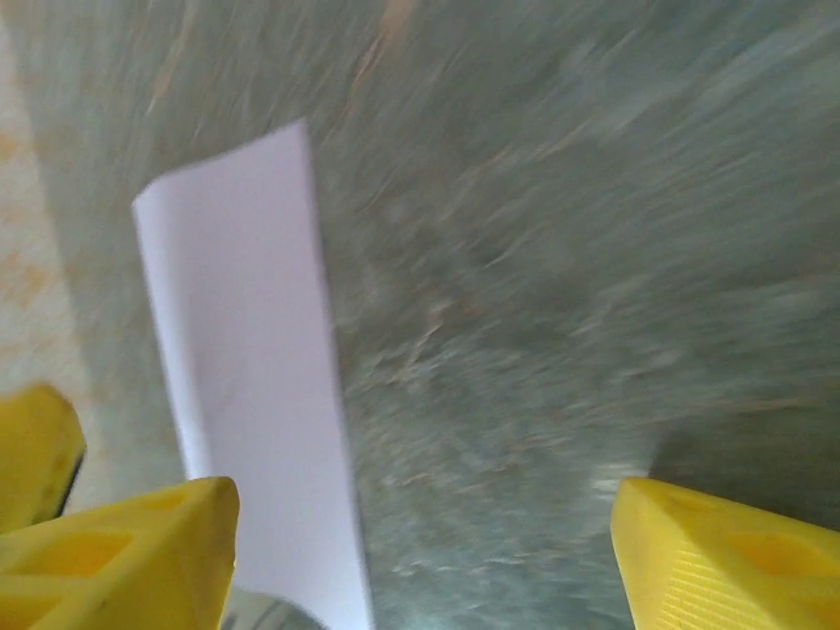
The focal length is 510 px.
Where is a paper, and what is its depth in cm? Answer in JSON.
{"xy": [226, 223], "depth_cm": 20.8}
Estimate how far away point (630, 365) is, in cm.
9.3
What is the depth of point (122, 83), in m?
0.272
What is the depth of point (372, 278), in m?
0.144
